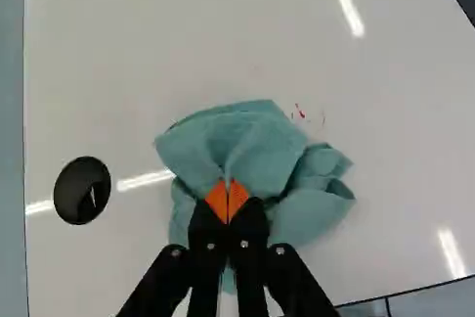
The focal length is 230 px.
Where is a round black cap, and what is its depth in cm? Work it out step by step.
Pixel: (81, 191)
Edge pixels: (66, 222), (97, 160)
Size in the image = sqrt((97 - 66)**2 + (222 - 160)**2) = 69 px
Physical size ~ 8.6 cm
Depth = focal length * physical size / size in the image = 230 * 8.6 / 69 = 28.7 cm
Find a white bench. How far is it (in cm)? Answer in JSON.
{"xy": [139, 34], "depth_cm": 33.5}
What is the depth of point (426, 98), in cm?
24.1
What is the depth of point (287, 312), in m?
0.114
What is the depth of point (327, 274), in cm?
22.3
